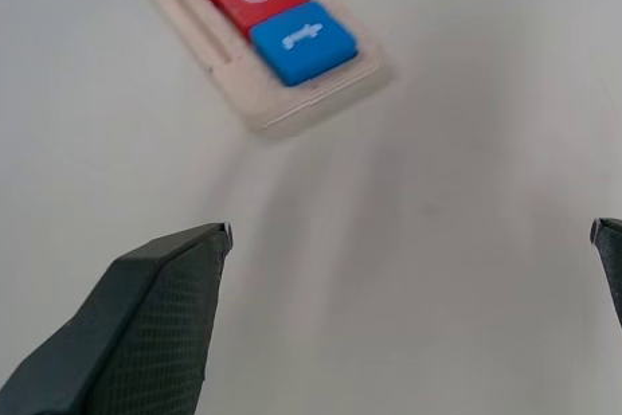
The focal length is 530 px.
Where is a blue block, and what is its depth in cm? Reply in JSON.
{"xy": [302, 42], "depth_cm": 19.5}
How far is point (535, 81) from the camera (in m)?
0.192
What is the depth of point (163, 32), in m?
0.214
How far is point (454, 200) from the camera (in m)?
0.168
